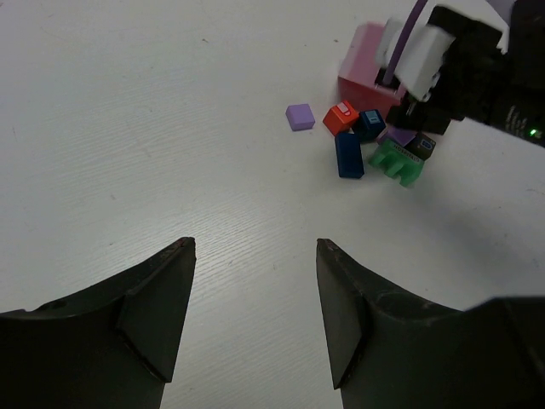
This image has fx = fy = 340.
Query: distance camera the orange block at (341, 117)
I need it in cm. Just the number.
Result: 43.0
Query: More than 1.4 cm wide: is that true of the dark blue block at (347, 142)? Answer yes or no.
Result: Yes.
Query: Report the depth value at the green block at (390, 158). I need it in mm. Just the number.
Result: 437
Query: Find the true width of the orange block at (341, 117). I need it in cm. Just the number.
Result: 4.0
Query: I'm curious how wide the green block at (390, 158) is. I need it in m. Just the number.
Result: 0.040
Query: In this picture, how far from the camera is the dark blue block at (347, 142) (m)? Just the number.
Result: 0.436
